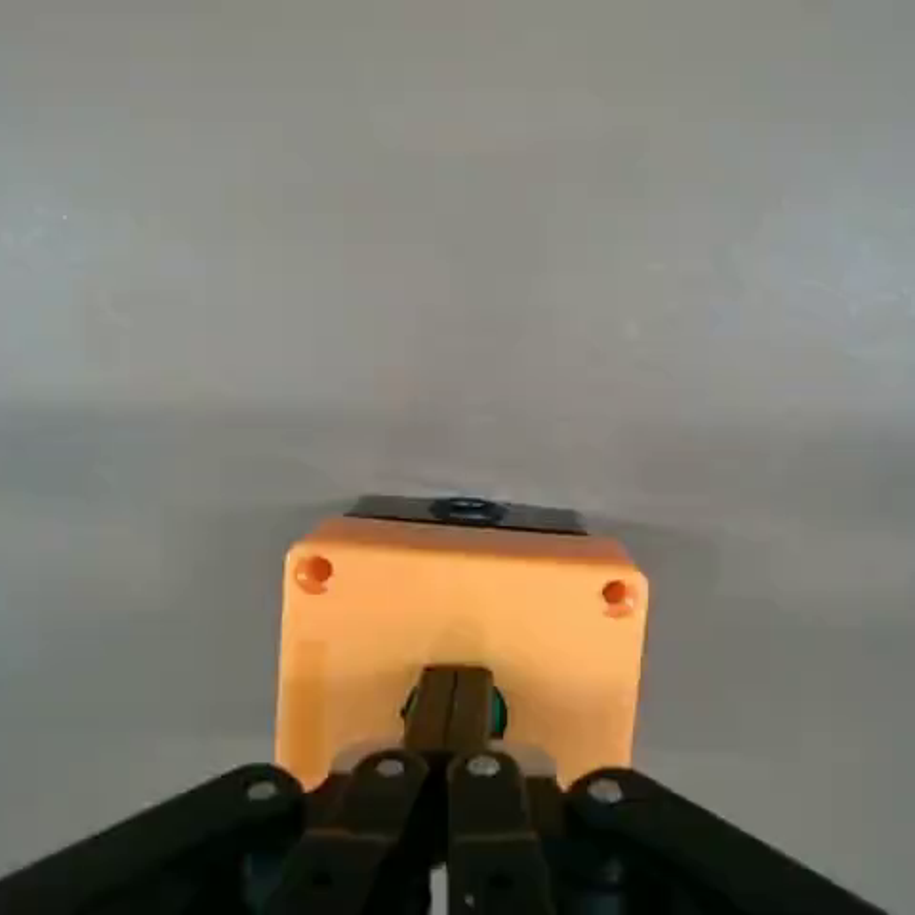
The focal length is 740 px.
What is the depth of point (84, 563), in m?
0.23
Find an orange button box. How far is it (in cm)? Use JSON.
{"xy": [458, 618], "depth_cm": 16.1}
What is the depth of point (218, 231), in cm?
21.8
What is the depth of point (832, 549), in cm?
23.0
